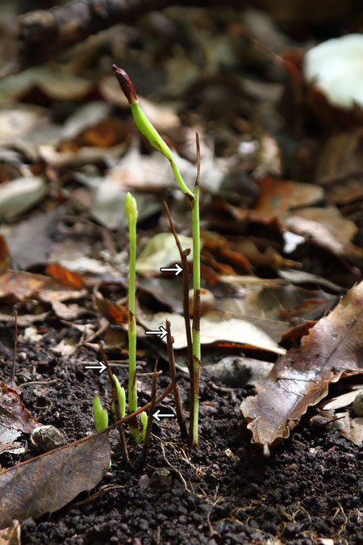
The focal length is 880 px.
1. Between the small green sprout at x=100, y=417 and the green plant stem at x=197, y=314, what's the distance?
Going straight from the small green sprout at x=100, y=417 to the green plant stem at x=197, y=314 covers 2.6 inches.
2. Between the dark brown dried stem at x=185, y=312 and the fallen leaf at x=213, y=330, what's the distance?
Going straight from the dark brown dried stem at x=185, y=312 to the fallen leaf at x=213, y=330 covers 4.9 inches.
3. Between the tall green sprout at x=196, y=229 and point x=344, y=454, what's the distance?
Going straight from the tall green sprout at x=196, y=229 to point x=344, y=454 covers 5.4 inches.
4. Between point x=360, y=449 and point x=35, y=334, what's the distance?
Going straight from point x=360, y=449 to point x=35, y=334 covers 8.2 inches.
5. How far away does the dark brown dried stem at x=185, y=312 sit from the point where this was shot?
The depth of the dark brown dried stem at x=185, y=312 is 15.9 inches.
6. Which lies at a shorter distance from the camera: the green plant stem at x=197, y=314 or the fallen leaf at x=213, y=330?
Weighing the green plant stem at x=197, y=314 against the fallen leaf at x=213, y=330 for camera distance, the nearer is the green plant stem.
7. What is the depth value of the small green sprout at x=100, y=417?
The picture puts the small green sprout at x=100, y=417 at a depth of 16.3 inches.
